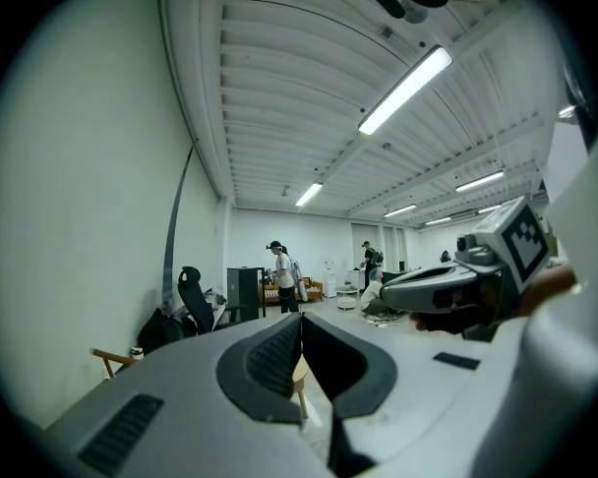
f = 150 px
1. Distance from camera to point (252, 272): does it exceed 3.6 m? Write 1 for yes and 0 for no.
0
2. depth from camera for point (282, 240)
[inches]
It's about 173.9 in away.
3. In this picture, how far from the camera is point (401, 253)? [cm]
Close to 494.3 cm.
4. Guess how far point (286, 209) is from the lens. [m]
It's roughly 4.554 m from the lens.
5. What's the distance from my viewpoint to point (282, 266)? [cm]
Roughly 245.2 cm.
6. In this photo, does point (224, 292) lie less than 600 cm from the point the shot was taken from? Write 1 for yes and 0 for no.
1
